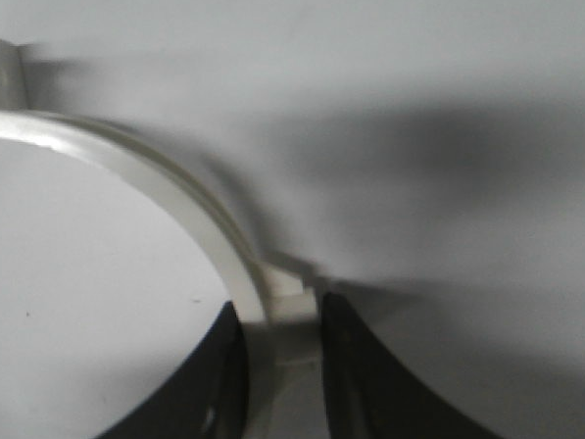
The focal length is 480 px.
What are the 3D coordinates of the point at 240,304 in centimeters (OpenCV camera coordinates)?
(-1.1, 1.8, 10.4)

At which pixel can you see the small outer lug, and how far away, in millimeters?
[290, 293], 109 millimeters

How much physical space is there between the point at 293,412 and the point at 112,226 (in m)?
0.071

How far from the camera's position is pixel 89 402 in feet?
0.459

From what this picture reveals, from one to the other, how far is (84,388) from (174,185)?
77 millimetres

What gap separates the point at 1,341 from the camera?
0.460ft

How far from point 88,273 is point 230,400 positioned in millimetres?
74

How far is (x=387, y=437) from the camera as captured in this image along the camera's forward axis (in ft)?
0.208

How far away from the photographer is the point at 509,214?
0.414 ft

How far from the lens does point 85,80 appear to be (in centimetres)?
13.1

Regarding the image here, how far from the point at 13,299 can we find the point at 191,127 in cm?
7.2

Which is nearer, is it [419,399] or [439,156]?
[419,399]

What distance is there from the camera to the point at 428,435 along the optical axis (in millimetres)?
64

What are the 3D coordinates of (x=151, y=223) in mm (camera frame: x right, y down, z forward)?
(-39, 1, 134)

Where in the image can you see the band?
(167, 176)

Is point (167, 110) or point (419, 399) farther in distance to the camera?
point (167, 110)

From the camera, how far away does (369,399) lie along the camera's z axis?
0.241ft

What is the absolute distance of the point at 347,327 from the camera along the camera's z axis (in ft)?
0.318

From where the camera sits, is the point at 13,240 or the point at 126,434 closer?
the point at 126,434
